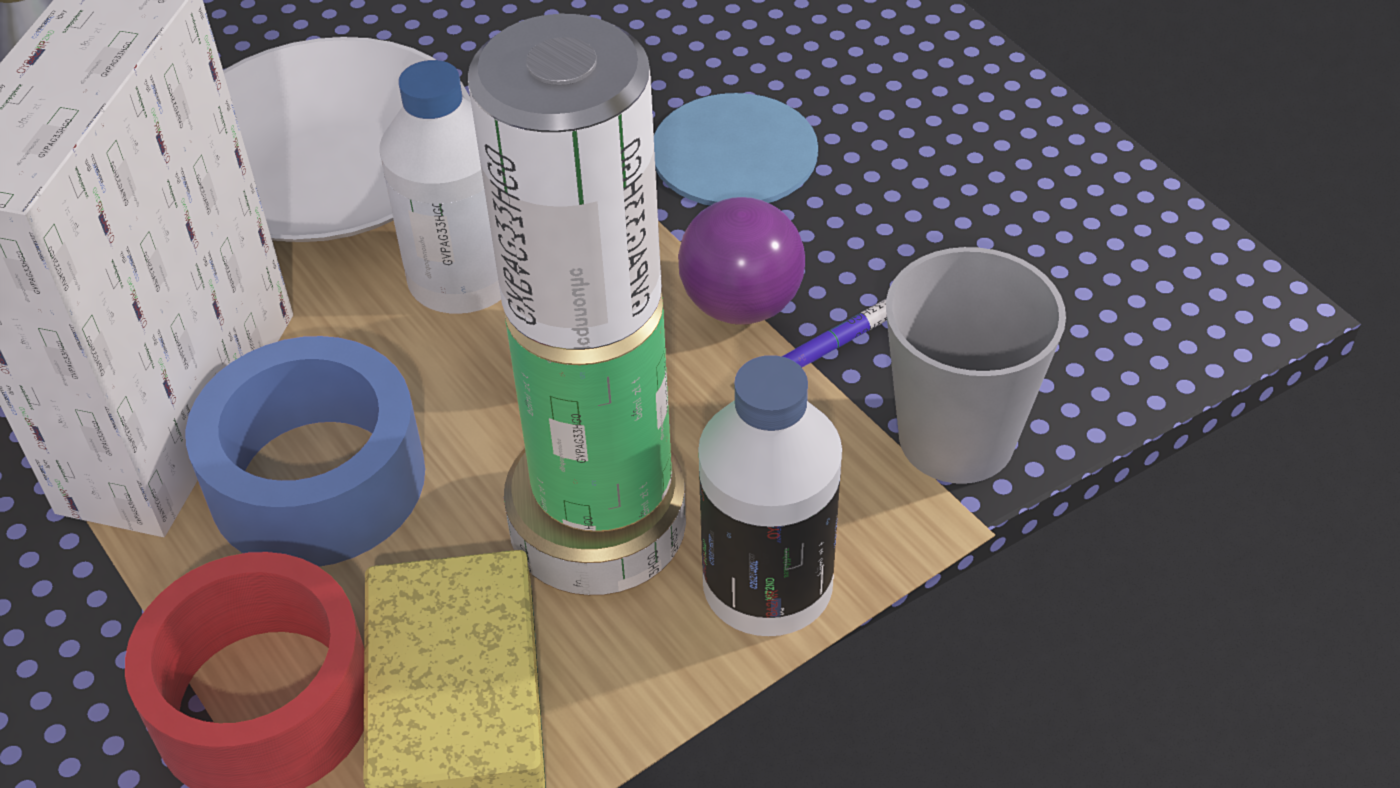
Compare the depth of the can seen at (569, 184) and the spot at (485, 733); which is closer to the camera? The can seen at (569, 184)
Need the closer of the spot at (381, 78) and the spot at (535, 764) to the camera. The spot at (535, 764)
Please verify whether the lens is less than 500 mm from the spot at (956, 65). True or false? False
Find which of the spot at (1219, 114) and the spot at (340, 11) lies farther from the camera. The spot at (1219, 114)
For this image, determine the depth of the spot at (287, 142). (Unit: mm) 1014 mm
